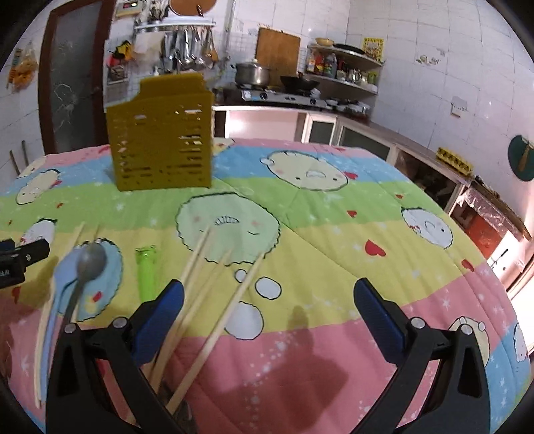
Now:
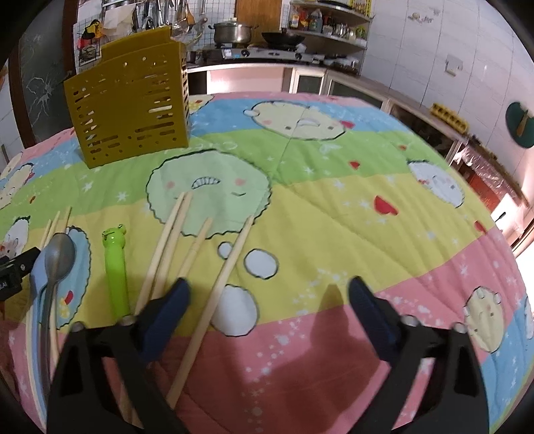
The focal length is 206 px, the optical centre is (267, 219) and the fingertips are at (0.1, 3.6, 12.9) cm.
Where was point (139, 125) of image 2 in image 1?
[170, 162]
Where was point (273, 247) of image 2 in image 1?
[278, 277]
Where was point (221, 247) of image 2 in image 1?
[238, 273]
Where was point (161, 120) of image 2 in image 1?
[190, 161]
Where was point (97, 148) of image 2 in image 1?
[129, 175]
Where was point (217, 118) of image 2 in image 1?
[237, 163]
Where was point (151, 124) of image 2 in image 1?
[181, 163]
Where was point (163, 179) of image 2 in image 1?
[190, 213]
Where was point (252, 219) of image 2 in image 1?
[263, 254]
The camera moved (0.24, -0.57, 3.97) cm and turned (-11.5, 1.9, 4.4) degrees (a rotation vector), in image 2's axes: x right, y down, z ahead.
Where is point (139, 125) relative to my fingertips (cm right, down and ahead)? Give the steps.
In image 1: (170, 162)
Lens distortion: too large to triangulate
Estimated depth ~ 18.5 cm
Right of the camera ~ -14.9 cm
Down from the camera ~ -10.8 cm
From the fingertips = (right, down, depth) - fingertips = (-14.9, -10.8, 18.5) - (0.1, 3.6, 12.9) = (-15.0, -14.4, 5.6) cm
Between the fingers? no
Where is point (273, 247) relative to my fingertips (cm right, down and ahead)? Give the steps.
In image 1: (278, 277)
Lens distortion: too large to triangulate
Estimated depth ~ 14.2 cm
Right of the camera = (x - centre x) * depth / focal length = (273 - 267) * 14.2 / 206 = 0.4 cm
Down from the camera = (y - centre y) * depth / focal length = (247 - 219) * 14.2 / 206 = 1.9 cm
From the fingertips = (right, down, depth) - fingertips = (0.4, 1.9, 14.2) - (0.1, 3.6, 12.9) = (0.3, -1.7, 1.3) cm
Between the fingers? no
